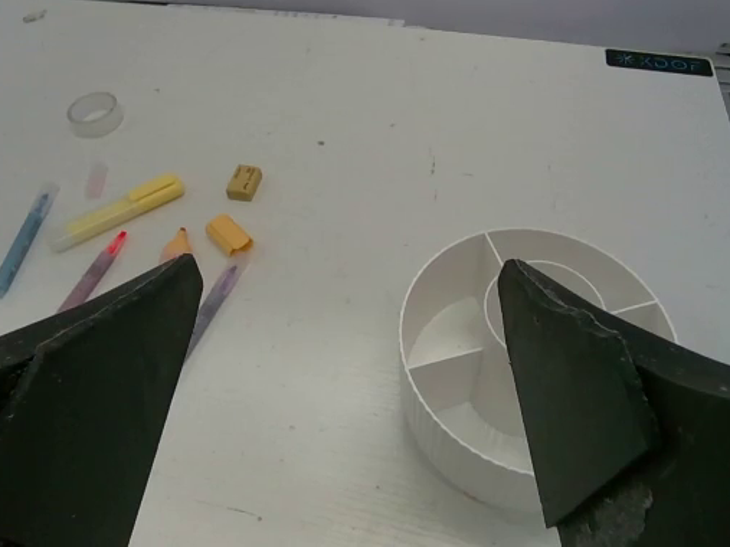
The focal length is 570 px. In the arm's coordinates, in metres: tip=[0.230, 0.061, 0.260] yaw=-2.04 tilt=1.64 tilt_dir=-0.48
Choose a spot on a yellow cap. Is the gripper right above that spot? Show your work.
Yellow cap: at (225, 233)
Spot straight below the gripper: (383, 522)
Offset right in the image ≈ -0.125 m
Offset up in the image ≈ 0.208 m
Image right, in the arm's axes = (cos(yaw), sin(yaw)) = (cos(-2.04), sin(-2.04)) = (-0.452, -0.892)
Image up, in the arm's axes = (-sin(yaw), cos(yaw)) = (0.892, -0.452)
Move = offset right × image right + offset up × image up = -0.125 × (-0.452, -0.892) + 0.208 × (0.892, -0.452) = (0.242, 0.017) m
Goal = tip + move = (0.230, 0.061) + (0.242, 0.017) = (0.472, 0.078) m
Distance to move = √(0.242² + 0.017²) = 0.243 m
Lined up (within 0.02 m)? 0.243 ≥ 0.02, so no
